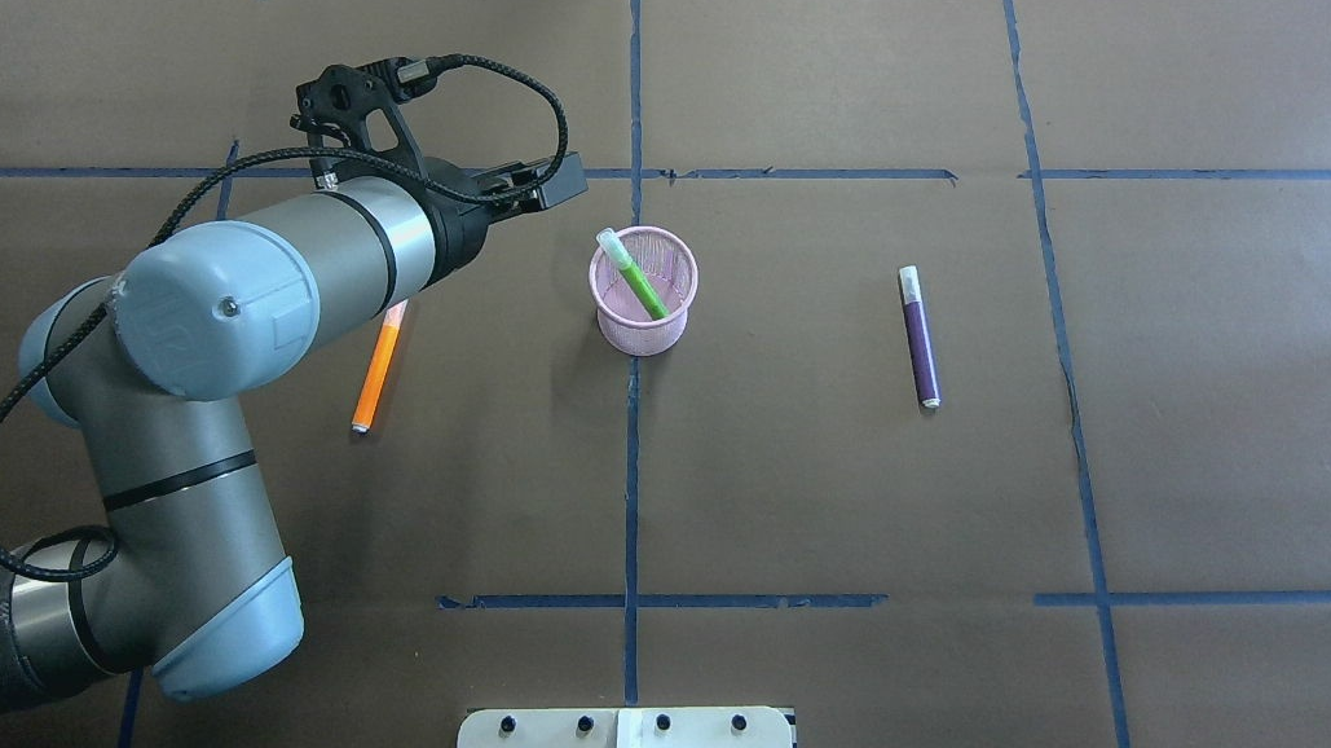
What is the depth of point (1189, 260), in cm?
86.7
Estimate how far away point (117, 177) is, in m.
0.894
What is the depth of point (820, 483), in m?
0.791
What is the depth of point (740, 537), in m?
0.775
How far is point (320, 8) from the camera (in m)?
0.965
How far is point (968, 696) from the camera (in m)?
0.735
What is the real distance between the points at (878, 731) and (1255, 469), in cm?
40.8
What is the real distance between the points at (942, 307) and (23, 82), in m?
0.951
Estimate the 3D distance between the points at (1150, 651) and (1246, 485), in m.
0.174
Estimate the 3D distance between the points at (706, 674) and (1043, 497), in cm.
32.8
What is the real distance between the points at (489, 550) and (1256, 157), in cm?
83.6
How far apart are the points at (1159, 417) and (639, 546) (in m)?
0.482
